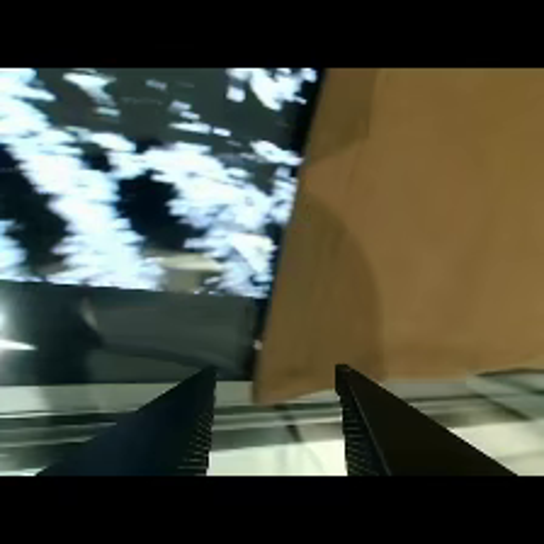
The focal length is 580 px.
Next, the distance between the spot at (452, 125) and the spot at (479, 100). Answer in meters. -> 0.015
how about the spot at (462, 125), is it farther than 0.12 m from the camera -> Yes
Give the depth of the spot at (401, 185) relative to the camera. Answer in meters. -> 0.234
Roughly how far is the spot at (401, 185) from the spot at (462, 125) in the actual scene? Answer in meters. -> 0.035
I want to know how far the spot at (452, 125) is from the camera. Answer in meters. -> 0.232
